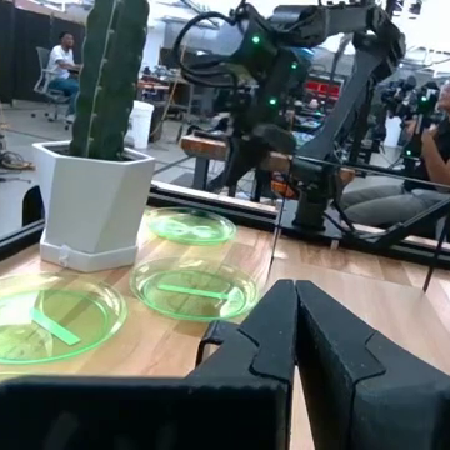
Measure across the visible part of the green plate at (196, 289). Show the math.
Real size ≈ 15.7 cm
Edge pixels: (133, 290), (256, 290)
Size in the image = 256 - 133 = 123 px
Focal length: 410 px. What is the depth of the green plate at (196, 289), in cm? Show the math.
Distance from the camera = focal length × real size / size in the image = 410 × 15.7 / 123 = 52.3 cm
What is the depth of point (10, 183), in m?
3.39
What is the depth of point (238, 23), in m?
0.53
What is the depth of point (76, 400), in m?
0.03
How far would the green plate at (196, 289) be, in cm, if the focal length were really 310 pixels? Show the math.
Distance from the camera = focal length × real size / size in the image = 310 × 15.7 / 123 = 39.6 cm
